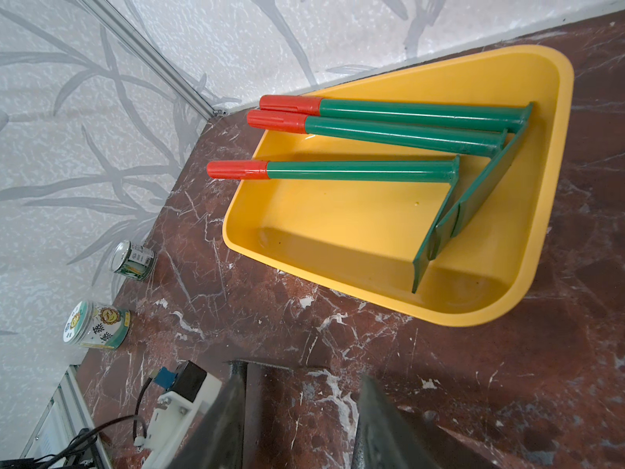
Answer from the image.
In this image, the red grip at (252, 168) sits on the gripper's left.
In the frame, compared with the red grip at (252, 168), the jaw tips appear lower.
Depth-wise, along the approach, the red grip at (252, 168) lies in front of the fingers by 0.312 m.
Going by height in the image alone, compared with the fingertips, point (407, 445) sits lower.
